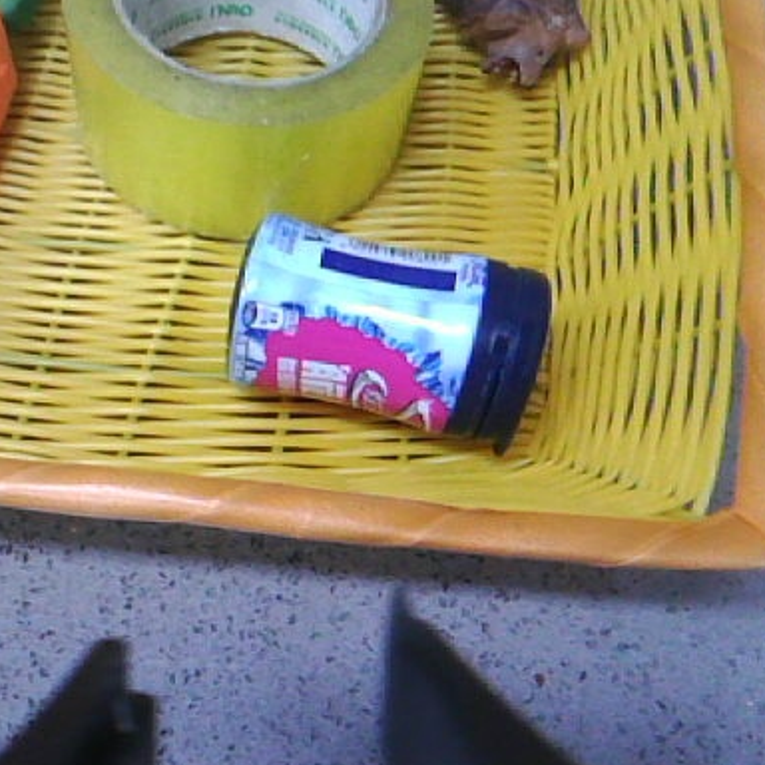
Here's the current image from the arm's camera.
[request] Could you tell me the width of the dark cap?
[reply] That'd be about 17 mm.
[request] Along whichever side is longest, how long is the dark cap?
[reply] It's about 44 mm long.
[request] the depth at the yellow woven plastic basket?
[reply] Estimated at 269 mm.
